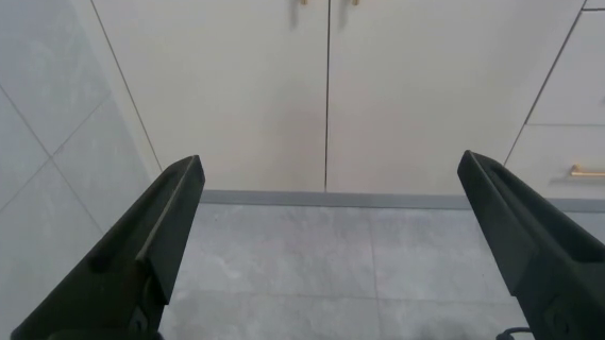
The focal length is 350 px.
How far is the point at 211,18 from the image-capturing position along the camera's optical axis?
597 mm

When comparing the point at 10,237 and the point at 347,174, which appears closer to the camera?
the point at 10,237

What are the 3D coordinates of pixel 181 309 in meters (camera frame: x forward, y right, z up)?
(0.780, -0.279, -0.321)

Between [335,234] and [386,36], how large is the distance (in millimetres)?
521

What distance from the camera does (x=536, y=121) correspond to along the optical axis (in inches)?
27.31

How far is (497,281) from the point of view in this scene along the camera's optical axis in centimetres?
80.2

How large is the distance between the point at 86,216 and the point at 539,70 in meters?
0.879

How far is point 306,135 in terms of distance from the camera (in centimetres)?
75.7

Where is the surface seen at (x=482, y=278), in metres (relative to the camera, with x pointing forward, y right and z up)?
(0.807, 0.430, -0.262)

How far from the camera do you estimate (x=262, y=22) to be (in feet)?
1.952

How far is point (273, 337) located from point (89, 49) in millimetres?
675

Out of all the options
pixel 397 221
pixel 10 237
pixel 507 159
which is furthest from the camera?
pixel 397 221

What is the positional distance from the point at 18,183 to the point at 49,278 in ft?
0.556

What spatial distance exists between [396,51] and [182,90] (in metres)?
0.419

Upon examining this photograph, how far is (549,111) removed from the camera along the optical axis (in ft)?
2.215

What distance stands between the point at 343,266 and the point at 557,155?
54.6 centimetres

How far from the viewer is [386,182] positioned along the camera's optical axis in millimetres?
839

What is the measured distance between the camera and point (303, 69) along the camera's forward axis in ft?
2.130

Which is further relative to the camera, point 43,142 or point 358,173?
point 358,173

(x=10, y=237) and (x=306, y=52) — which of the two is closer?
(x=10, y=237)

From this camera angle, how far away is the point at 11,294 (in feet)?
1.612

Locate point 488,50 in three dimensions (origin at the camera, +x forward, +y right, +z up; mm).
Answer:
(602, 326, 209)

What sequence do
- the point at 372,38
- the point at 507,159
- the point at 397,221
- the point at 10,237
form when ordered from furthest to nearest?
the point at 397,221 → the point at 507,159 → the point at 372,38 → the point at 10,237
